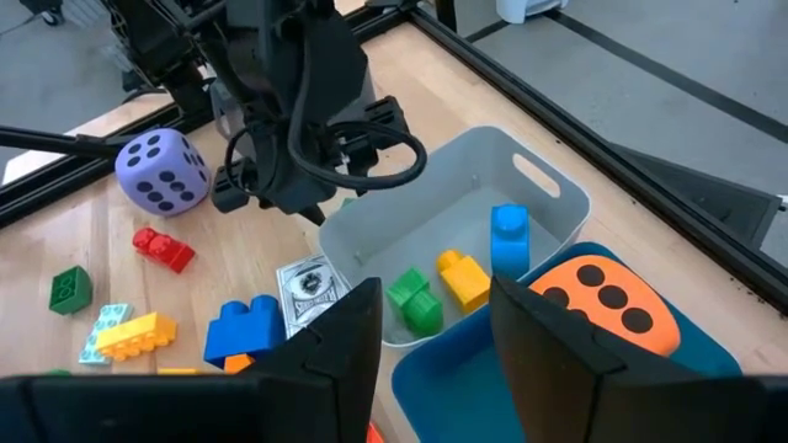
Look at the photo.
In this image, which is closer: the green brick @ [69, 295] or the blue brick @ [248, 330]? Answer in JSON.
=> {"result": "blue brick"}
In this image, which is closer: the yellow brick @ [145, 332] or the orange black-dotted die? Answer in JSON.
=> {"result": "orange black-dotted die"}
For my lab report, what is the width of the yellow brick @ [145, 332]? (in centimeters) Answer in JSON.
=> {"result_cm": 3.2}
